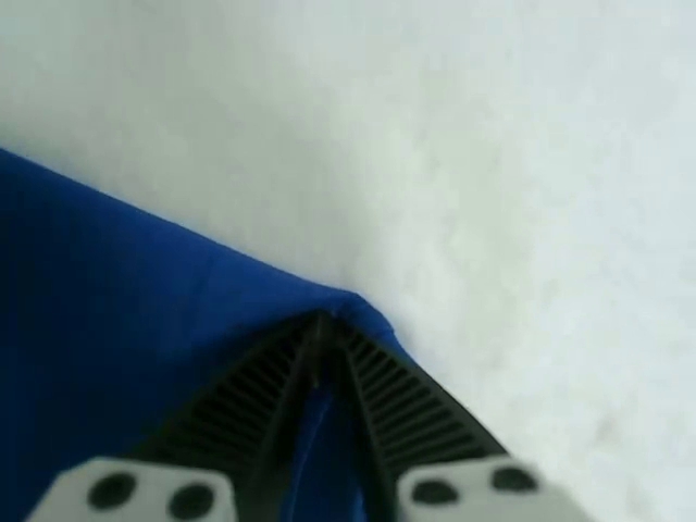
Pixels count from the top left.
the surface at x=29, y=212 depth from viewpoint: 113 millimeters.
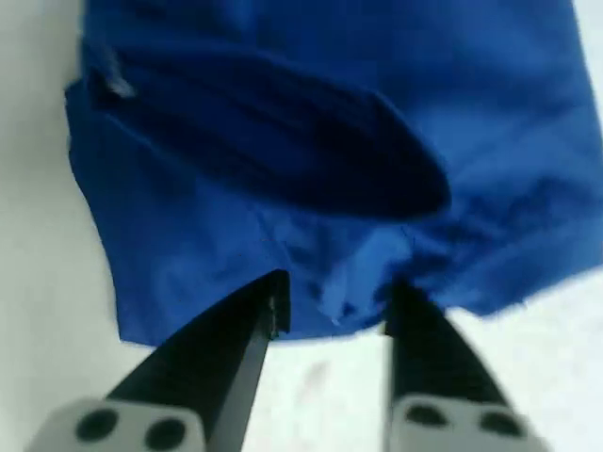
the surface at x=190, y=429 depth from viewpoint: 72 millimeters.
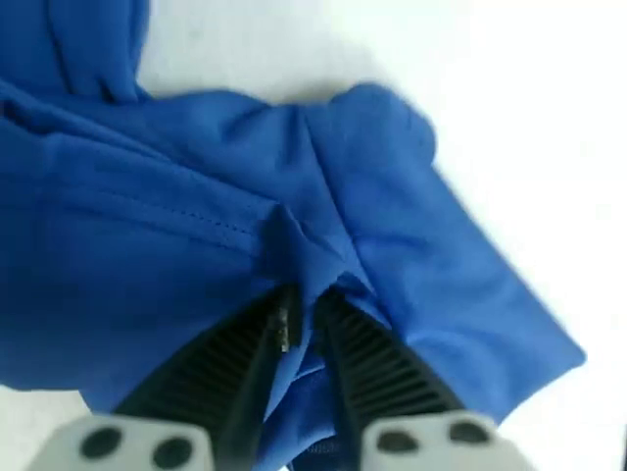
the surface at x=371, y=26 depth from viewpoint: 128 millimeters.
